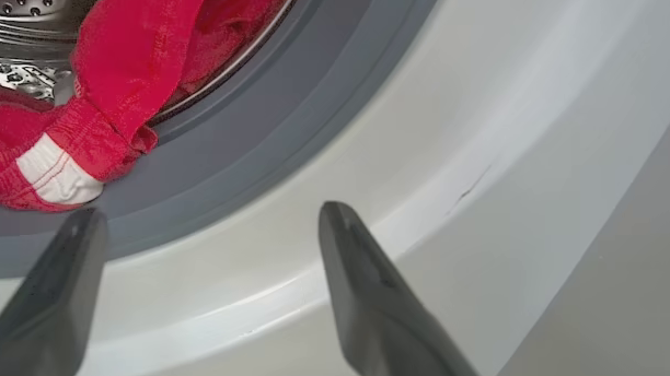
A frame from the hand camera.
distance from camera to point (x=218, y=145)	24.8 cm
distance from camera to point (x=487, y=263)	32.9 cm
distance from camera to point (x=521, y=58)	24.3 cm
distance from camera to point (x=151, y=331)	28.2 cm
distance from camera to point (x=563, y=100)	26.4 cm
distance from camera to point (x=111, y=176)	23.5 cm
